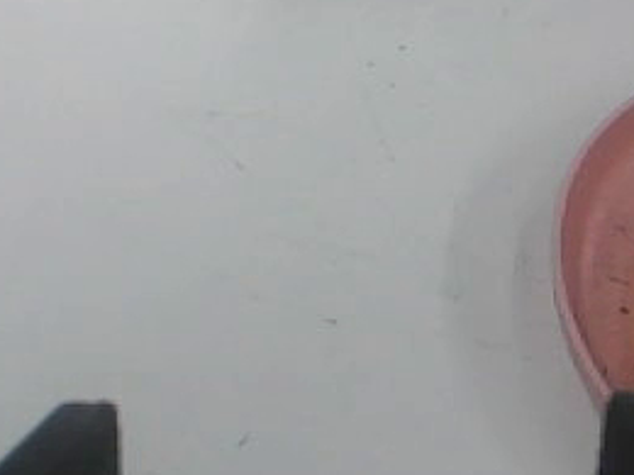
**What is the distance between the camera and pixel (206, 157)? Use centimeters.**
Maybe 48 centimeters.

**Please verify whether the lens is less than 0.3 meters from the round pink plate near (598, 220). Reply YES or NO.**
NO

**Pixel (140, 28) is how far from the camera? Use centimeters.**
The depth is 53 centimeters.

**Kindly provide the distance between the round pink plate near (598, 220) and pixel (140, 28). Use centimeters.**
About 22 centimeters.

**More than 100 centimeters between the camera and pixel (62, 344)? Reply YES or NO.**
NO

